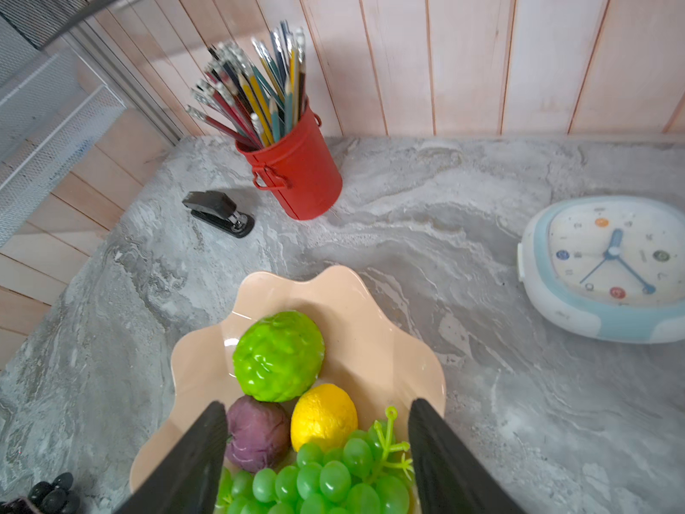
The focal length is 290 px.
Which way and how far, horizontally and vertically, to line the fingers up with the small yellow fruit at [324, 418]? Aiming the tool tip at the small yellow fruit at [324, 418] without moving forward requires 0.8 cm right and 10.5 cm down.
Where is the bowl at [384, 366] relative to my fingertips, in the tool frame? The fingertips will meet the bowl at [384, 366] after a gripper-frame move of 5.6 cm right, 9.1 cm down and 10.2 cm forward.
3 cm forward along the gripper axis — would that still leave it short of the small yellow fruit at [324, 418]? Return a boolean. true
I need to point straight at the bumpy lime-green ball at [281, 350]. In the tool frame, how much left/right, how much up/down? The alignment correction needed for the bumpy lime-green ball at [281, 350] in the gripper's own frame is 2.4 cm left and 7.4 cm down.
